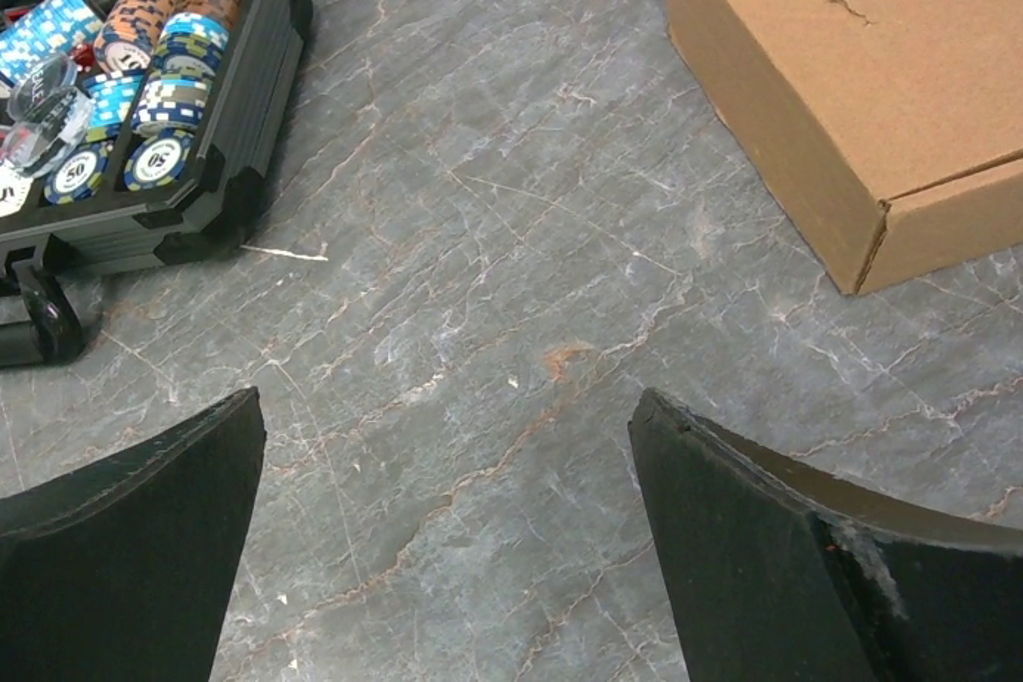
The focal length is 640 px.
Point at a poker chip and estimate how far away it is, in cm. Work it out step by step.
Position in the image: (158, 161)
Edge pixels: (124, 178), (192, 145)
Size in the image = sqrt((192 - 124)^2 + (178 - 145)^2) = 76 px
Actual size ≈ 3.9 cm
Distance = focal length * actual size / size in the image = 640 * 3.9 / 76 = 32.8 cm
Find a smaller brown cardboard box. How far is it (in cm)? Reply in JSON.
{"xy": [892, 80], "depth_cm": 19.9}
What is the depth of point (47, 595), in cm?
7.0
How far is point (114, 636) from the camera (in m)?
0.083
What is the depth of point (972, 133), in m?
0.183
